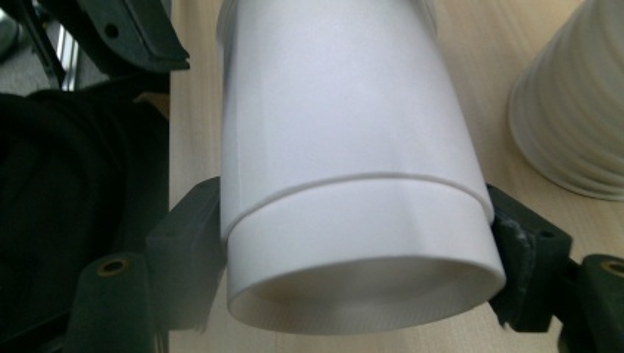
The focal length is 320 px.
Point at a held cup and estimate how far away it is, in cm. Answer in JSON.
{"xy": [573, 116], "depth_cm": 13.1}
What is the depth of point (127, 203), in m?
0.25
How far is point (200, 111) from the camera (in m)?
0.21
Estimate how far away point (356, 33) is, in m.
0.07
